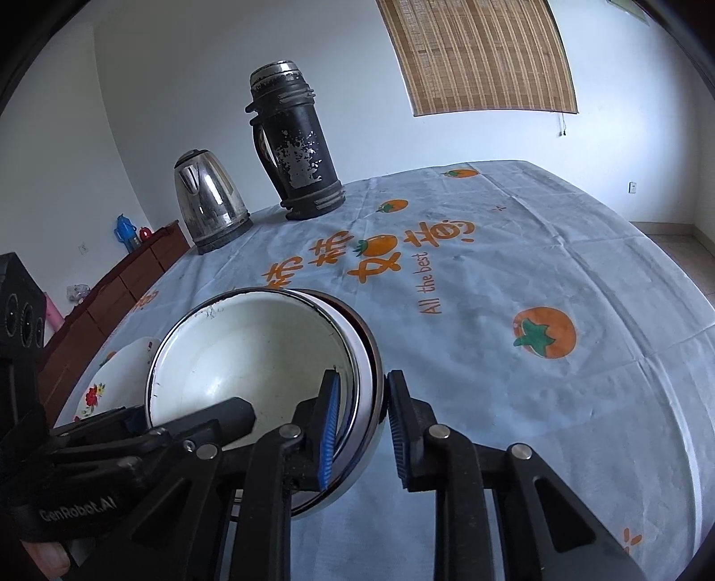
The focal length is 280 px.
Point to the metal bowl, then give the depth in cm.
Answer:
[250, 353], 15.1 cm

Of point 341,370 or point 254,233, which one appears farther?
point 254,233

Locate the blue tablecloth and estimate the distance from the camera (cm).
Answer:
(514, 277), 22.5 cm

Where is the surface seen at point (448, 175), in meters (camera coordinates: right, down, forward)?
(0.192, -0.288, 0.528)

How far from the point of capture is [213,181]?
1.677ft

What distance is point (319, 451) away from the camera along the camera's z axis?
0.071 metres

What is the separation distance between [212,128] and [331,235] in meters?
1.916

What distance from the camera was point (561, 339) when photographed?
0.159 m

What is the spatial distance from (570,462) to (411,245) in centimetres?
27.6

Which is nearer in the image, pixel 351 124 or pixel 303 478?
pixel 303 478

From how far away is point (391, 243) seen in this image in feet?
1.090

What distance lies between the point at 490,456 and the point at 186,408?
149 millimetres

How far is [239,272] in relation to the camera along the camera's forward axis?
0.400 metres

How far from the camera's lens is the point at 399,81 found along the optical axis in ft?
4.006

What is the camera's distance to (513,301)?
0.203 metres

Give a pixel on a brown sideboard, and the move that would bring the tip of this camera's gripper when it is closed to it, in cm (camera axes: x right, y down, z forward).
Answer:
[134, 277], offset (-174.2, -27.0, 145.5)

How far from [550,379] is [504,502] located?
0.119 meters

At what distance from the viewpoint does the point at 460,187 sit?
0.453 meters

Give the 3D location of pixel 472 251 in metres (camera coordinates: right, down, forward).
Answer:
(0.121, -0.061, 0.275)

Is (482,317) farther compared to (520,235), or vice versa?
(520,235)
